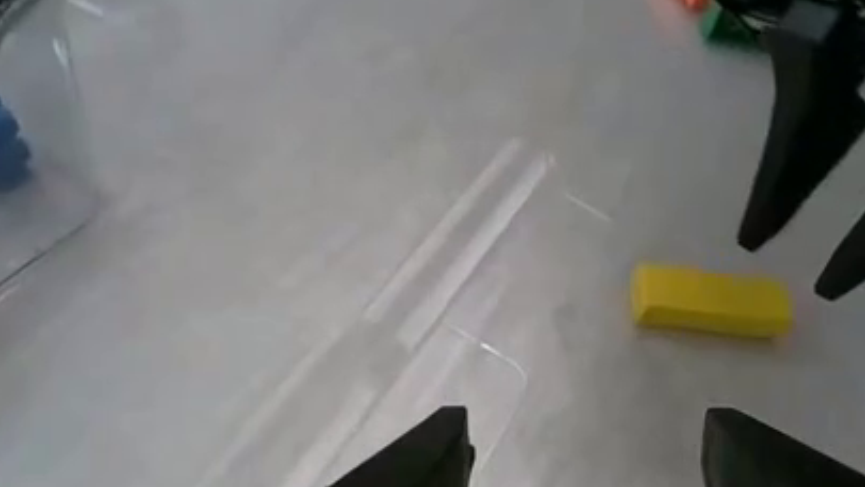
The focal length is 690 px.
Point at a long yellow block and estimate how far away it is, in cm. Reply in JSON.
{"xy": [712, 300], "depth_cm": 32.4}
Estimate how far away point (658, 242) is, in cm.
36.2
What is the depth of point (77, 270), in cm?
28.2
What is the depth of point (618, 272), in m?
0.344
